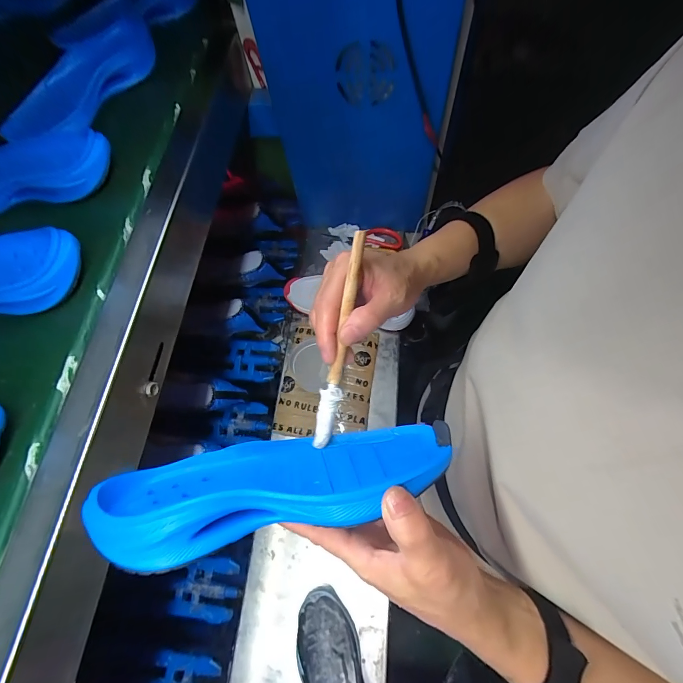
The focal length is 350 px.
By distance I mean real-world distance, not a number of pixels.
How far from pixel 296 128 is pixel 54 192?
41.3cm

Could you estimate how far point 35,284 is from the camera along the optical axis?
1.092 feet

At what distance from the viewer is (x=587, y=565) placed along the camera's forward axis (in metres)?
0.215

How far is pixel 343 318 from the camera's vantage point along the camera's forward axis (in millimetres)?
282

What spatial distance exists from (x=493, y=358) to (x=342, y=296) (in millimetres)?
135

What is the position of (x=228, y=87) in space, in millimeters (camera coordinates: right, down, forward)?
(-202, -451, 622)

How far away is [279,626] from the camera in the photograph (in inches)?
22.28

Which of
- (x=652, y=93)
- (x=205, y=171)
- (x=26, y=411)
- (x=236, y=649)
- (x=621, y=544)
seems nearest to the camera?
(x=621, y=544)

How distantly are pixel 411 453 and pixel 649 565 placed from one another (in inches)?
5.39

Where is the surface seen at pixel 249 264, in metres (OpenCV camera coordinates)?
(-0.209, -0.176, 0.796)

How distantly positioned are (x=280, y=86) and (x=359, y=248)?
456 mm

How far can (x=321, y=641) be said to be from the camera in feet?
1.768

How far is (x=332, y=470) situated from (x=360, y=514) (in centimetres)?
5.0

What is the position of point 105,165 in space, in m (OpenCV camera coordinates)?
(-0.264, -0.197, 0.390)

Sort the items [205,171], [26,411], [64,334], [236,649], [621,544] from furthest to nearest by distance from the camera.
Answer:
1. [205,171]
2. [236,649]
3. [64,334]
4. [26,411]
5. [621,544]

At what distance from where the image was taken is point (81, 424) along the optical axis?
30.5cm

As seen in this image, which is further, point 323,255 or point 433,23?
point 323,255

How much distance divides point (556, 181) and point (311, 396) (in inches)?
20.25

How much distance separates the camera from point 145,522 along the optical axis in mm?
214

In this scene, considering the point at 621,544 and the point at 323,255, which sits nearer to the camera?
the point at 621,544

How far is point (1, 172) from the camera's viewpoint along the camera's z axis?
0.410 meters

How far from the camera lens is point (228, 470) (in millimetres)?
279

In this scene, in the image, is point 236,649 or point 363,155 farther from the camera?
point 363,155
